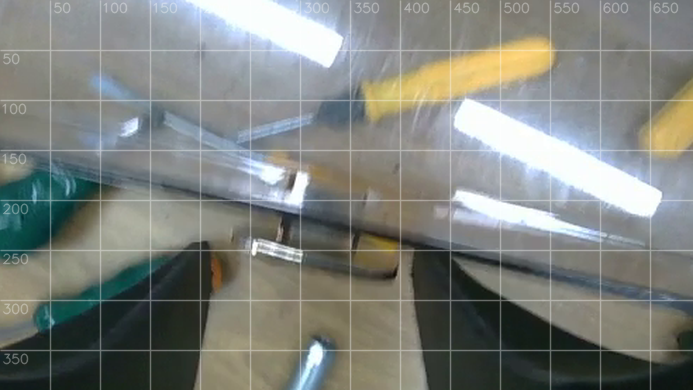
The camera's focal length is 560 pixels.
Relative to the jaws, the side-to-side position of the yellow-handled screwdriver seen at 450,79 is 2.2 in to the right.
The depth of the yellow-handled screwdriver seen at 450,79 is 9.1 in.
